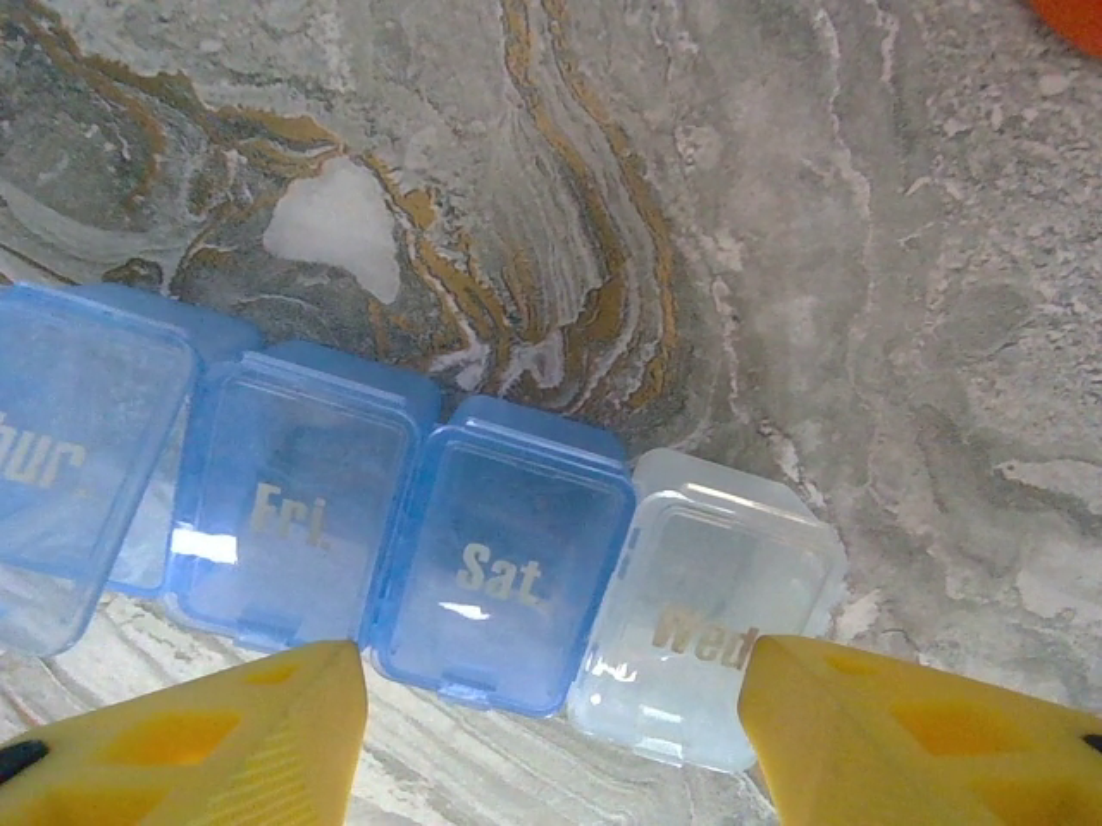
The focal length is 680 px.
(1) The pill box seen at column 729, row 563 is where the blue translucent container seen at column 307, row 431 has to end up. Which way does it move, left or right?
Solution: right
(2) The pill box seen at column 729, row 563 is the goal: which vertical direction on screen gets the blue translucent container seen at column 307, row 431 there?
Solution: down
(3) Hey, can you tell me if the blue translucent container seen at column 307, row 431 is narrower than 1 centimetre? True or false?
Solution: false
